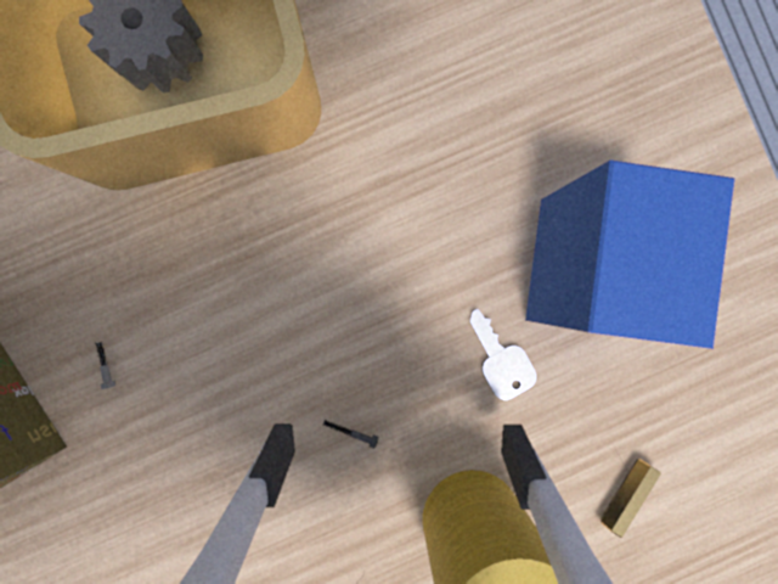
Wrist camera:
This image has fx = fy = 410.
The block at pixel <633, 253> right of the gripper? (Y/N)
Y.
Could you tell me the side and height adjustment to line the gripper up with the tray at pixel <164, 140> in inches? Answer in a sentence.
Lining up the fingers on the tray means moving them 3.0 inches to the left and 4.0 inches up.
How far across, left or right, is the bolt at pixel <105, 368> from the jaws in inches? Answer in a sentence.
The left/right displacement of the bolt at pixel <105, 368> relative to the tool tip is 4.5 inches to the left.
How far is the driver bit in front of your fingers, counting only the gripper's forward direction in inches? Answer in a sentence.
Depth-wise, along the approach, the driver bit lies in front of the fingers by 0.3 inches.
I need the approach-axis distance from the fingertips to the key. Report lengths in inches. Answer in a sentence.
Looking down the gripper's axis, the fingertips are behind the key by 1.0 inches.
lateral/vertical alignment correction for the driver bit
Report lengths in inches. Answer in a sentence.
To line the gripper up with the driver bit, it should move 3.6 inches to the right and 1.2 inches down.
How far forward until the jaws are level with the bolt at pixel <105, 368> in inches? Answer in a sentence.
The bolt at pixel <105, 368> lies ahead of the gripper tips, along the gripper axis, by 0.6 inches.
